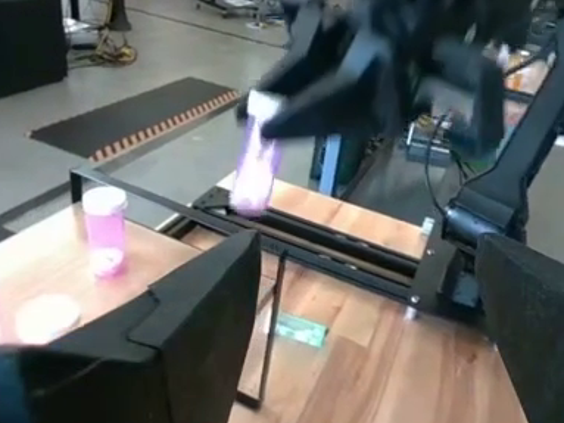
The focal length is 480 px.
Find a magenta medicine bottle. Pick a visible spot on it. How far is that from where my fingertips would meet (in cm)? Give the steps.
Where the fingertips would meet: pixel (378, 255), depth ≈ 11.0 cm
Magenta medicine bottle: pixel (258, 167), depth ≈ 25.3 cm
Ahead = object depth − fingertip depth = 25.3 − 11.0 = 14.3 cm
Right of the fingertips ≈ -5.0 cm
Down from the fingertips ≈ -2.1 cm
Straight-line distance = √(ahead² + right² + down²) = √(14.3² + (-5.0)² + (-2.1)²) = 15.3 cm
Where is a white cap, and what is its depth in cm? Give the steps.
Pixel: (103, 198)
Edges: (83, 201), (125, 201)
Size in the image = 125 − 83 = 42 px
True size ≈ 2.7 cm
Depth = focal length × true size / size in the image = 480 × 2.7 / 42 = 30.9 cm
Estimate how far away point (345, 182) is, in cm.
203.8
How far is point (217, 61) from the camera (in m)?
4.233
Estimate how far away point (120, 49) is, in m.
3.767
